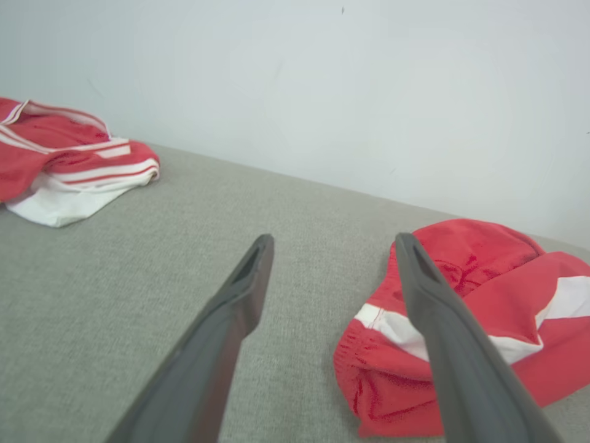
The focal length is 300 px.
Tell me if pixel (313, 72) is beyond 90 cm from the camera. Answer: No.
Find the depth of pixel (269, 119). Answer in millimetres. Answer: Looks like 597 mm.
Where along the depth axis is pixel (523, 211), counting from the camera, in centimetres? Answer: It's about 65.1 cm away.
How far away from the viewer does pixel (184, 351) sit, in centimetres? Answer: 6.9 cm or so.
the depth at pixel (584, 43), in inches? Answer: 19.2 in.
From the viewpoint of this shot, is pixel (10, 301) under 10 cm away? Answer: No.
